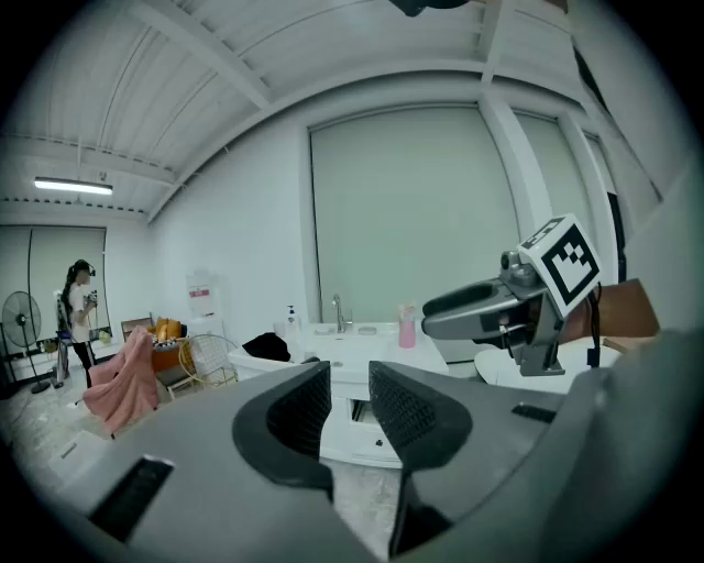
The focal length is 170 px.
Query: what depth is the spot at pixel x=363, y=183 at
(in inches) Digits only.
Result: 46.3
Query: What is the depth value of the spot at pixel x=345, y=145? (in inches) Digits only.
Result: 47.1
Query: Please estimate how far the spot at pixel x=365, y=168 lies from the spot at pixel x=245, y=199. (in inches) Digits only.
Result: 43.1
Query: Is the spot at pixel x=435, y=306 further away from the camera than the spot at pixel x=245, y=199? Write 1 for yes and 0 for no.
Result: 0
Query: In this picture, how far from the camera is the spot at pixel x=388, y=166? (in inches) Digits only.
Result: 44.1
